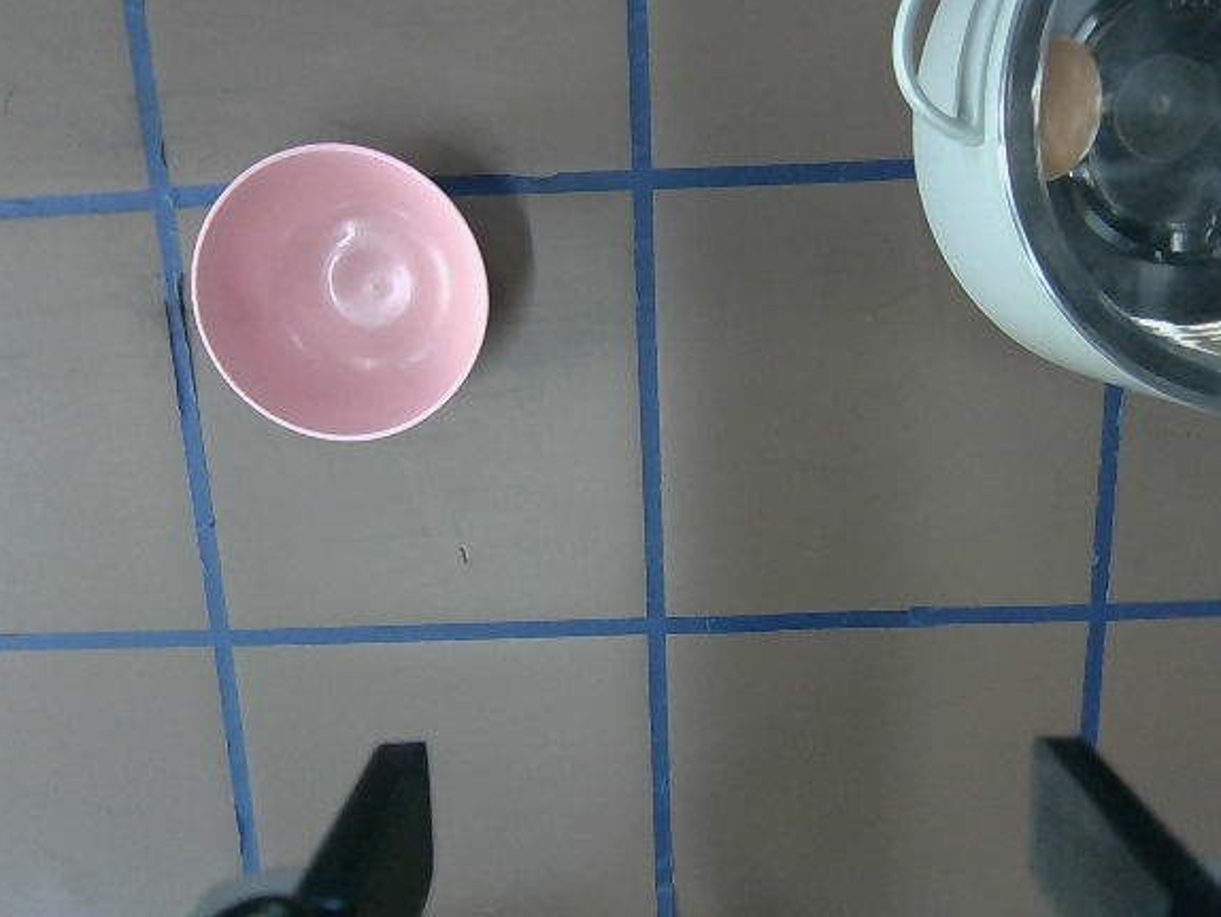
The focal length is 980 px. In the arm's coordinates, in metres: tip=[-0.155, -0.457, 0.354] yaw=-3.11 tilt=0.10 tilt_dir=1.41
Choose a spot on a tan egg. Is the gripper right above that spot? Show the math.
Tan egg: pixel (1071, 88)
Going straight down, the gripper lands at: (685, 378)
Offset right in the image ≈ 0.159 m
Offset up in the image ≈ 0.134 m
Image right, in the arm's axes = (cos(yaw), sin(yaw)) = (cos(-3.11), sin(-3.11)) = (-1.000, -0.032)
Image up, in the arm's axes = (-sin(yaw), cos(yaw)) = (0.032, -1.000)
Move = offset right × image right + offset up × image up = 0.159 × (-1.000, -0.032) + 0.134 × (0.032, -1.000) = (-0.155, -0.139) m
Target = tip + move = (-0.155, -0.457) + (-0.155, -0.139) = (-0.310, -0.596) m
Distance to move = √((-0.155)² + (-0.139)²) = 0.208 m
Lined up (within 0.02 m)? 0.208 ≥ 0.02, so no
